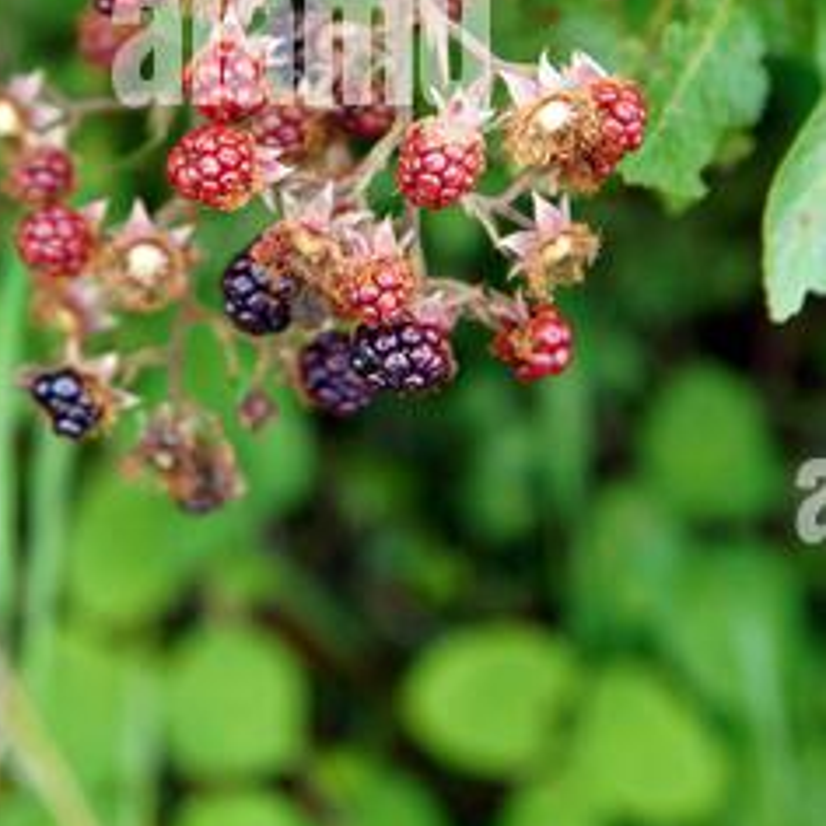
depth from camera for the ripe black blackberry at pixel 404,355 45.0 cm from the camera.
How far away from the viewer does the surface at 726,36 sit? 55.4 cm.
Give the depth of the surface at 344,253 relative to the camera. The camera is 45.3 cm from the surface at 344,253.
